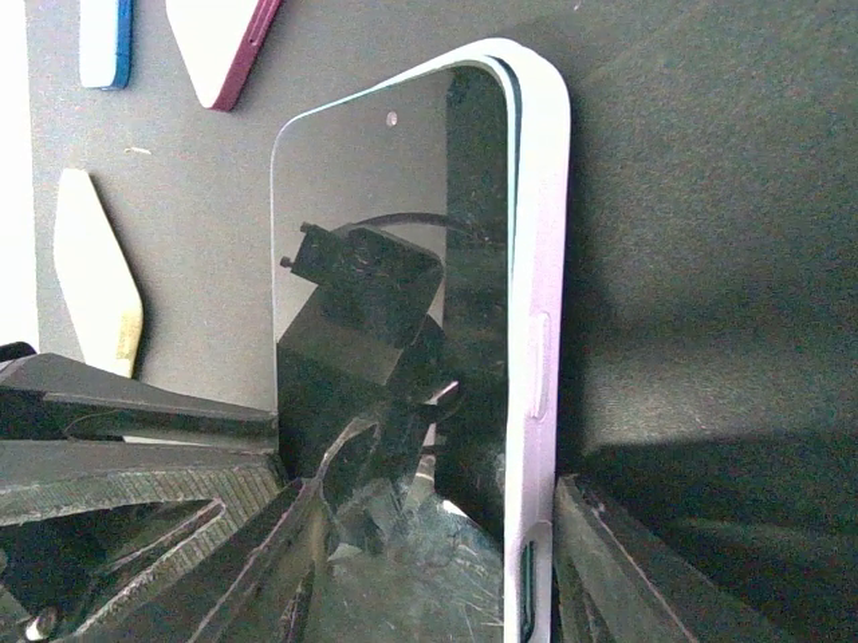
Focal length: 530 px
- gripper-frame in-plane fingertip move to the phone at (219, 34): left: 74 mm; up: 83 mm
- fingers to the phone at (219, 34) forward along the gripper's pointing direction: 127 mm
